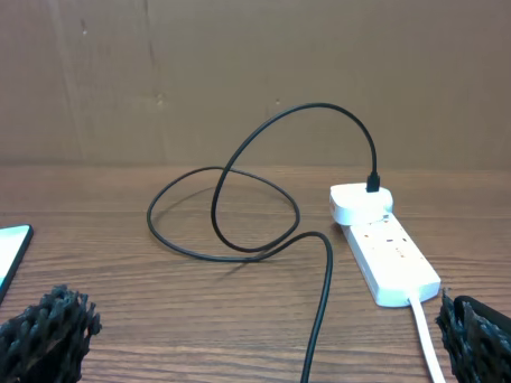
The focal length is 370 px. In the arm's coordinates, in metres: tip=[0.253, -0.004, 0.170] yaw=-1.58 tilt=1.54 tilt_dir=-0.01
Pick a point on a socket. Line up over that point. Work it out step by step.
Socket: pixel (393, 254)
Going straight down, the gripper lands: below the picture
Gap right in the picture ≈ 0.125 m
Gap up in the picture ≈ 0.230 m
Picture right, in the arm's axes = (cos(yaw), sin(yaw)) = (cos(-1.58), sin(-1.58)) = (-0.009, -1.000)
Picture up, in the arm's axes = (-sin(yaw), cos(yaw)) = (1.000, -0.009)
Move = gap right · picture right + gap up · picture up = 0.125 · (-0.009, -1.000) + 0.230 · (1.000, -0.009) = (0.229, -0.127) m
New position = tip + move = (0.253, -0.004) + (0.229, -0.127) = (0.482, -0.131) m
Length of the move = √(0.229² + (-0.127)²) = 0.262 m
Lined up before the move (within 0.02 m)? 0.262 ≥ 0.02, so no
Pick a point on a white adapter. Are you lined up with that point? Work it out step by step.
White adapter: pixel (361, 201)
Going straight down, the gripper lands: below the picture
Gap right in the picture ≈ 0.100 m
Gap up in the picture ≈ 0.292 m
Picture right, in the arm's axes = (cos(yaw), sin(yaw)) = (cos(-1.58), sin(-1.58)) = (-0.009, -1.000)
Picture up, in the arm's axes = (-sin(yaw), cos(yaw)) = (1.000, -0.009)
Move = gap right · picture right + gap up · picture up = 0.100 · (-0.009, -1.000) + 0.292 · (1.000, -0.009) = (0.291, -0.103) m
New position = tip + move = (0.253, -0.004) + (0.291, -0.103) = (0.544, -0.107) m
Length of the move = √(0.291² + (-0.103)²) = 0.309 m
Lined up (within 0.02 m)? 0.309 ≥ 0.02, so no
